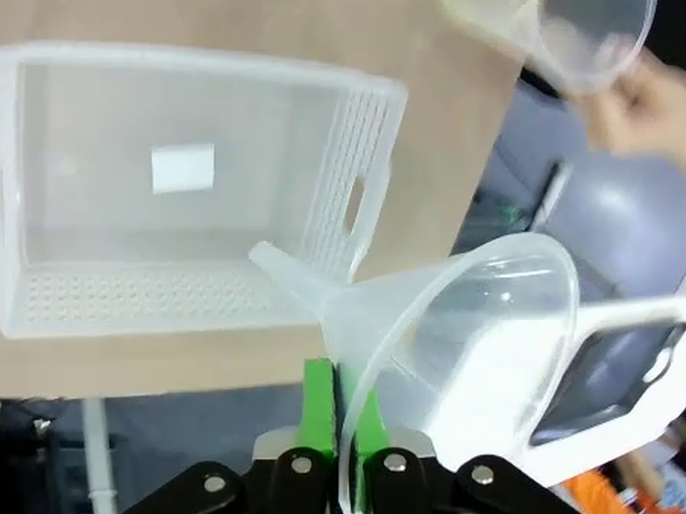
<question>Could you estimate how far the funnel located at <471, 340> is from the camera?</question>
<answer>around 17.6 cm</answer>
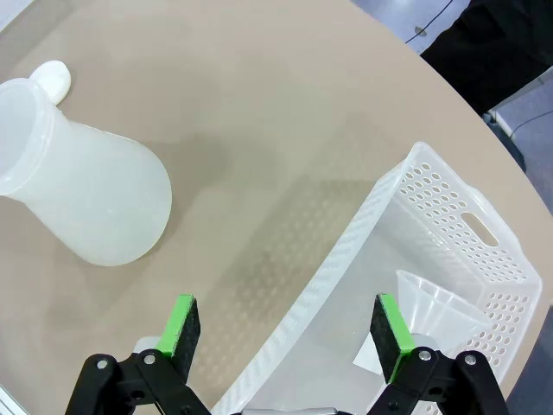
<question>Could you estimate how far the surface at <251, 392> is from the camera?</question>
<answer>around 17.9 cm</answer>
